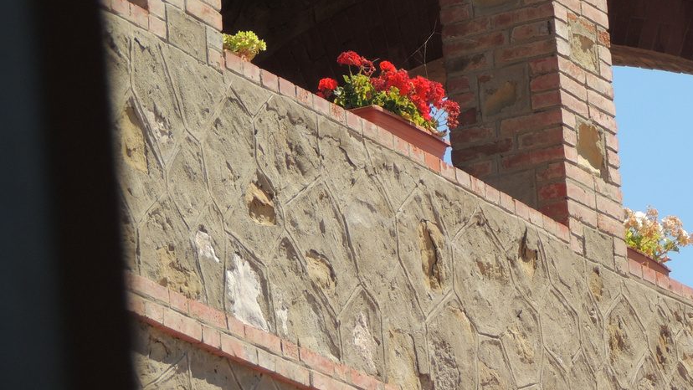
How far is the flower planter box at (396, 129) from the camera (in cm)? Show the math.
Edges: (348, 109), (441, 160)
Real span ≈ 39.6 cm
Span in the image = √((441 − 348)² + (160 − 109)²) = 106 px
Focal length ≈ 3470 px
Distance = focal length × real span ÷ span in the image = 3470 × 39.6 ÷ 106 = 1296.3 cm
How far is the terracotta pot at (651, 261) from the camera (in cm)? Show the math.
Edges: (626, 250), (670, 272)
Real span ≈ 21.9 cm
Span in the image = √((670 − 626)² + (272 − 250)²) = 49 px
Distance = focal length × real span ÷ span in the image = 3470 × 21.9 ÷ 49 = 1550.9 cm
